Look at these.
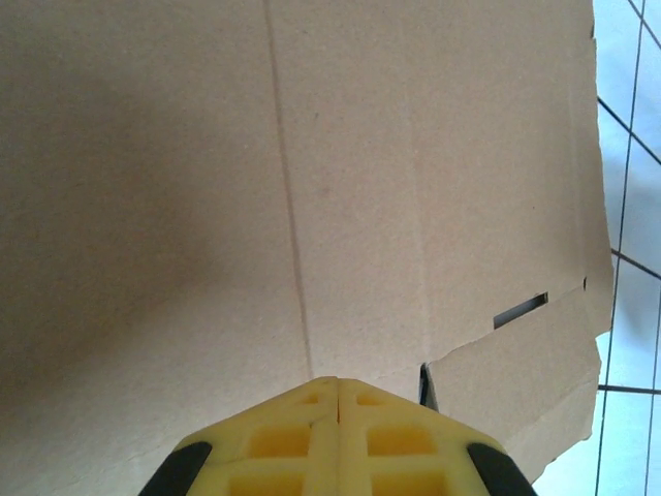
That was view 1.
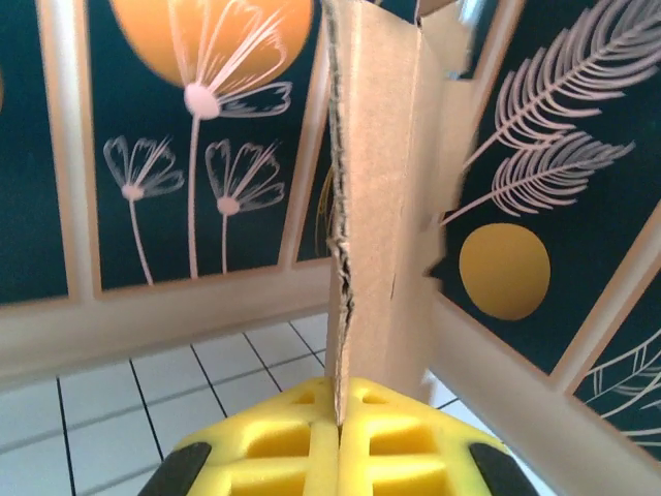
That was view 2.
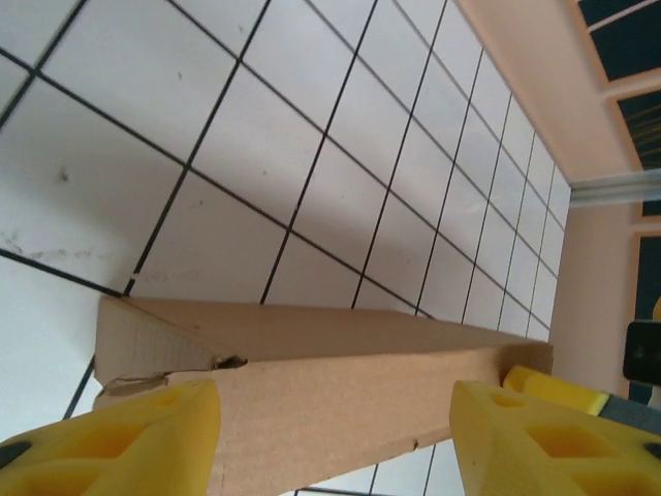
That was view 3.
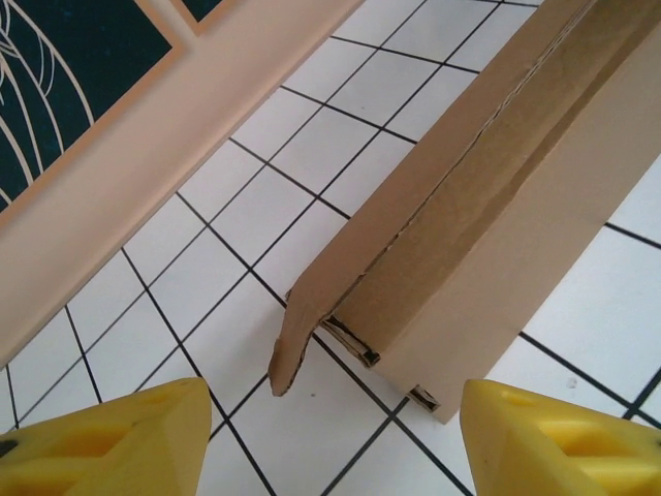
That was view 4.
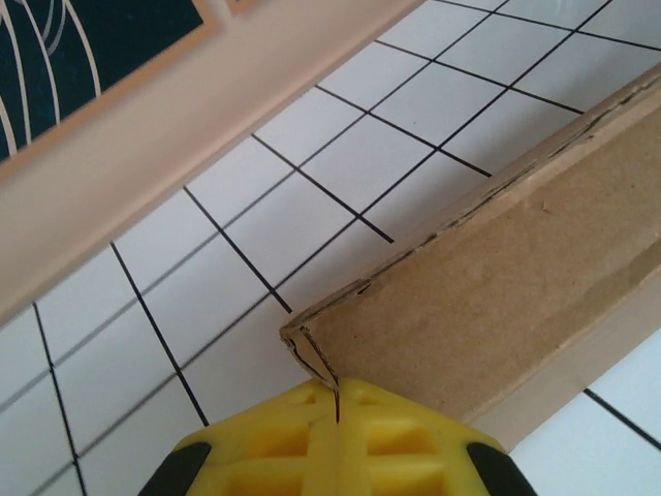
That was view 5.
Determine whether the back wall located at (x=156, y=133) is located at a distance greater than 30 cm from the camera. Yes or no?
Yes

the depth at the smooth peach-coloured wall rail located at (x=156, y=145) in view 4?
Around 53 cm.

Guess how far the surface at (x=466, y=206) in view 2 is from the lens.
I'd say 78 cm.

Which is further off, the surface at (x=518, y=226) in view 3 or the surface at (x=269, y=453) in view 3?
My answer is the surface at (x=518, y=226) in view 3.

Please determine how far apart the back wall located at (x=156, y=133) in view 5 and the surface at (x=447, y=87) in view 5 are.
32 cm or so.

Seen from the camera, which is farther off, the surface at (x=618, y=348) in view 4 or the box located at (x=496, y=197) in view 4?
The surface at (x=618, y=348) in view 4.

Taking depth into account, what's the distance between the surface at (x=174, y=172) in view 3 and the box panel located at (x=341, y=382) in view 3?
approx 20 cm

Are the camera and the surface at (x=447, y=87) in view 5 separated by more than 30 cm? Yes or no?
Yes

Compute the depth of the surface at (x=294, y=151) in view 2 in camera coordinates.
About 69 cm from the camera.

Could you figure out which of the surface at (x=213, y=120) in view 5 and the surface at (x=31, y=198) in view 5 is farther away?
The surface at (x=213, y=120) in view 5, it's more distant.

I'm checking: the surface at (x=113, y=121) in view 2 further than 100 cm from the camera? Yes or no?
No

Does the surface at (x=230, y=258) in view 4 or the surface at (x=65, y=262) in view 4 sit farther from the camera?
That would be the surface at (x=65, y=262) in view 4.

